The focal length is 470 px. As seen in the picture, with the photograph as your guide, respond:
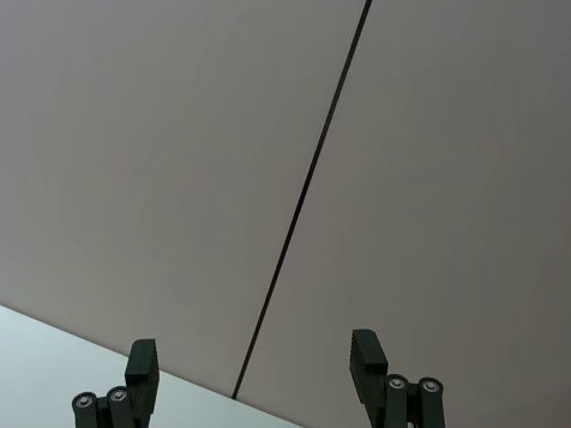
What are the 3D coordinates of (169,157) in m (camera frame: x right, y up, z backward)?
(-0.122, 0.059, -0.488)

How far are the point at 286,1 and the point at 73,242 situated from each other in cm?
34.9

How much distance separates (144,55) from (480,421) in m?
0.527

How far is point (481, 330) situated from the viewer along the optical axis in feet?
1.648

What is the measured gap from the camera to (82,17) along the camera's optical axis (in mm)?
454

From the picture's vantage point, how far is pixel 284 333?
532 mm

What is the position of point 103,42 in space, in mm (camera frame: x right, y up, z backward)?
(-183, 173, -459)

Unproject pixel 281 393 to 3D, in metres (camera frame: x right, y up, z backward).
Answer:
(-0.006, -0.211, -0.554)

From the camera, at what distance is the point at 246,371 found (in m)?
0.551

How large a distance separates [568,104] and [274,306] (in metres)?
0.341

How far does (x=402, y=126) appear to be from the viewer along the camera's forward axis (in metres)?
0.453

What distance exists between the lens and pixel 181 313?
538 mm

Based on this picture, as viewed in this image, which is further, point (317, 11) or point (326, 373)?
point (326, 373)

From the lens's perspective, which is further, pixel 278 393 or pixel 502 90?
pixel 278 393

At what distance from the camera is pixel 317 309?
0.518 meters

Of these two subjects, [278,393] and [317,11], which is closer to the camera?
[317,11]

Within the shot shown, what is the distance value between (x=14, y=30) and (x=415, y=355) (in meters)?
0.545

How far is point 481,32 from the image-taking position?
422mm

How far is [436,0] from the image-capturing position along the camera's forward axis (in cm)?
41.7

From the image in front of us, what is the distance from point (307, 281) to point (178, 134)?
0.206 m

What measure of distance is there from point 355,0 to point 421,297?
29.8 centimetres
